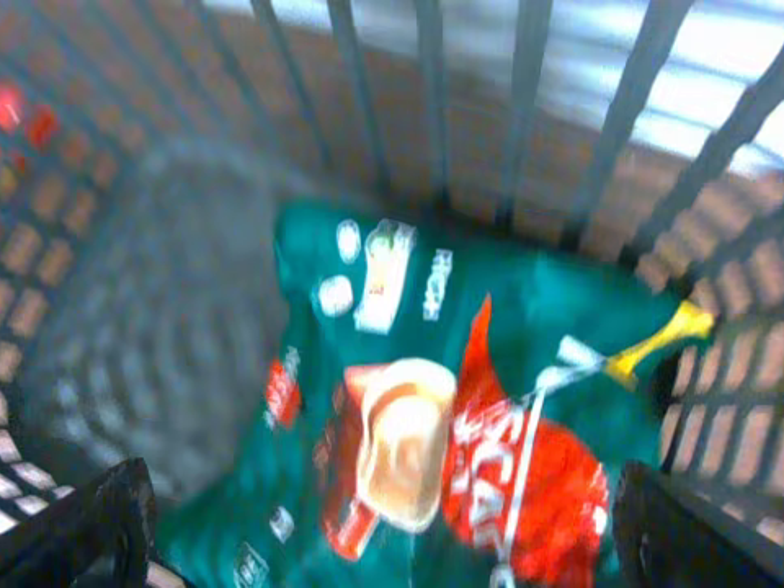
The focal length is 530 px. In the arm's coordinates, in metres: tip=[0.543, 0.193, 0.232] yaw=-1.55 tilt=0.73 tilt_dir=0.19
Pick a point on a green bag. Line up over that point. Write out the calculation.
Green bag: at (458, 418)
Spot straight below the gripper: (432, 466)
Offset right in the picture ~ 0.009 m
Offset up in the picture ~ 0.020 m
Picture right, in the arm's axes = (cos(yaw), sin(yaw)) = (cos(-1.55), sin(-1.55)) = (0.021, -1.000)
Picture up, in the arm's axes = (-sin(yaw), cos(yaw)) = (1.000, 0.021)
Move = offset right * picture right + offset up * picture up = 0.009 * (0.021, -1.000) + 0.020 * (1.000, 0.021) = (0.020, -0.009) m
New position = tip + move = (0.543, 0.193) + (0.020, -0.009) = (0.563, 0.184) m
Length of the move = sqrt(0.020**2 + (-0.009)**2) = 0.022 m
Lined up before the move (within 0.02 m)? 0.022 >= 0.02, so no
